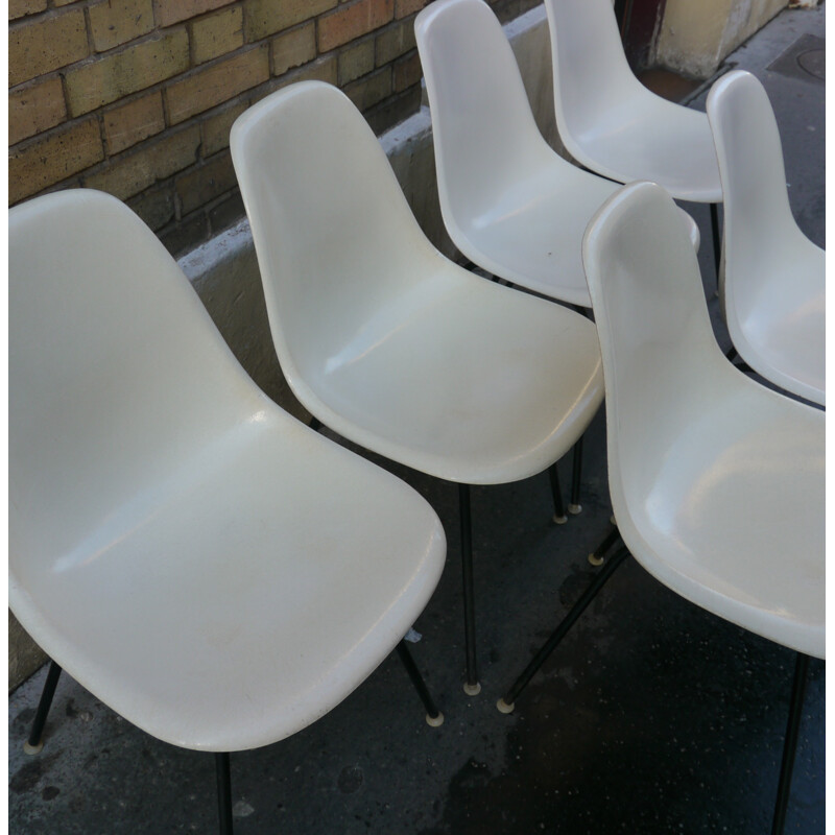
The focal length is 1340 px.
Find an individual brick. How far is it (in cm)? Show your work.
Location: (126, 71)
Edge pixels: (67, 97), (188, 44)
Apparent size = sqrt((188 - 67)^2 + (97 - 44)^2) = 132 px
Real size ≈ 16.2 cm
Distance from the camera = focal length * real size / apparent size = 1340 * 16.2 / 132 = 164.5 cm
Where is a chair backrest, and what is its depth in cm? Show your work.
Location: (102, 367)
Edge pixels: (99, 527), (105, 195)
Apparent size = sqrt((105 - 99)^2 + (527 - 195)^2) = 332 px
Real size ≈ 36.4 cm
Distance from the camera = focal length * real size / apparent size = 1340 * 36.4 / 332 = 146.9 cm
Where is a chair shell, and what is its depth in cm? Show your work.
Location: (184, 499)
Edge pixels: (13, 211), (313, 720)
Apparent size = sqrt((313 - 13)^2 + (720 - 211)^2) = 591 px
Real size ≈ 64.5 cm
Distance from the camera = focal length * real size / apparent size = 1340 * 64.5 / 591 = 146.2 cm
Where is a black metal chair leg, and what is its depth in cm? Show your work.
Location: (469, 593)
Edge pixels: (464, 484), (473, 695)
Apparent size = sqrt((473 - 464)^2 + (695 - 484)^2) = 211 px
Real size ≈ 27.4 cm
Distance from the camera = focal length * real size / apparent size = 1340 * 27.4 / 211 = 174.0 cm
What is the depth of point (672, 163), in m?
2.27
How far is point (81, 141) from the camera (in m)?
1.62
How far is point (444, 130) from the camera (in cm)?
188.0
